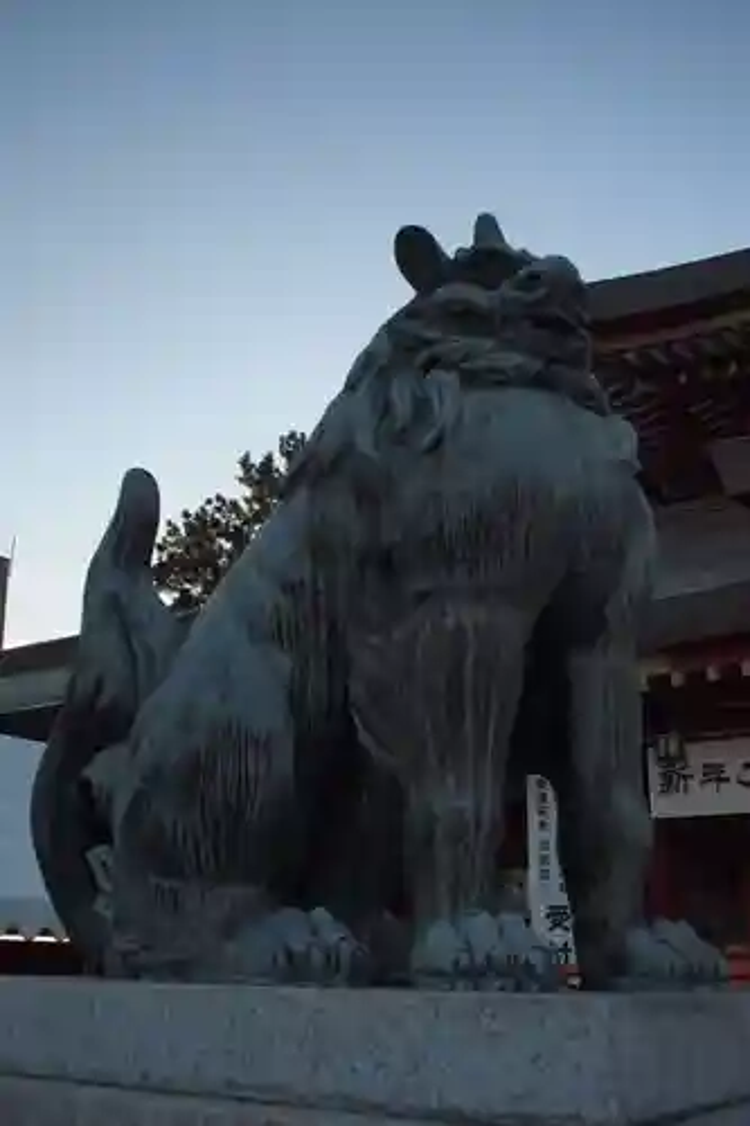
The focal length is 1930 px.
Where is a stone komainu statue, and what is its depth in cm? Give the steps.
Location: (377, 669)
Endpoints: (181, 973), (579, 278)
Size in the image = sqrt((579 - 181)^2 + (973 - 278)^2) = 801 px
Real size ≈ 172.0 cm
Distance = focal length * real size / size in the image = 1930 * 172.0 / 801 = 414.4 cm
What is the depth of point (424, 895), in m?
3.847
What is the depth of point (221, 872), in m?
4.110
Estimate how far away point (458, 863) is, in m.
3.821
